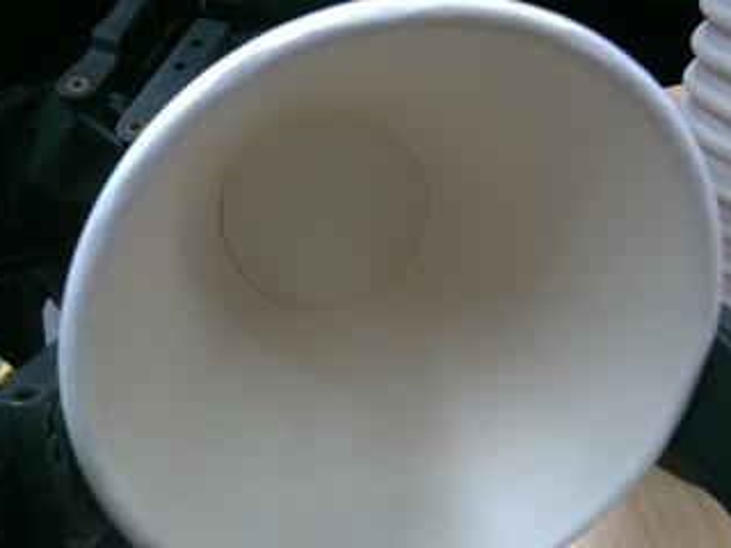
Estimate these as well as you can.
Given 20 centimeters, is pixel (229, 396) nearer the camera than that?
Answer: yes
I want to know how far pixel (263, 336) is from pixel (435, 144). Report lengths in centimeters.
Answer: 5.7 centimeters
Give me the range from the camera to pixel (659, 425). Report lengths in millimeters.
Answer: 66 millimeters
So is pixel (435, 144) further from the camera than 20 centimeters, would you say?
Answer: no
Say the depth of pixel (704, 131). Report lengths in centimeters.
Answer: 15.6 centimeters
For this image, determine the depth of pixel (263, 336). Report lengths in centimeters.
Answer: 9.7 centimeters
